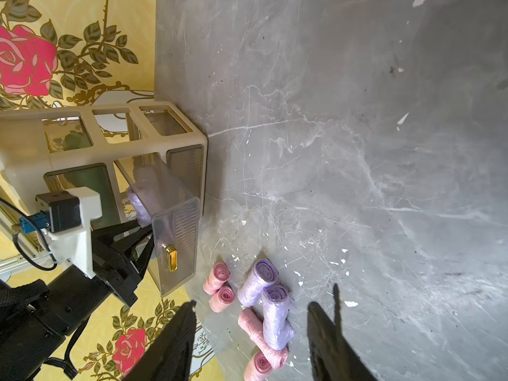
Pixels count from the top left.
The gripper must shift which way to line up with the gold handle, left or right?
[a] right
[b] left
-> b
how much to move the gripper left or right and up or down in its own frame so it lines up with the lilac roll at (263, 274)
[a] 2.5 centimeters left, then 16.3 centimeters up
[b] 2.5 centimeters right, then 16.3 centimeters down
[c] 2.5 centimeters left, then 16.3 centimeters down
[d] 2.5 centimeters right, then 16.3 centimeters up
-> b
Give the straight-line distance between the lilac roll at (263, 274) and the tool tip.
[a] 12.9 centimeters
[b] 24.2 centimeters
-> b
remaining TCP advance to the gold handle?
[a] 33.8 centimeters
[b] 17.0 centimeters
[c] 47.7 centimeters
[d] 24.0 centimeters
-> b
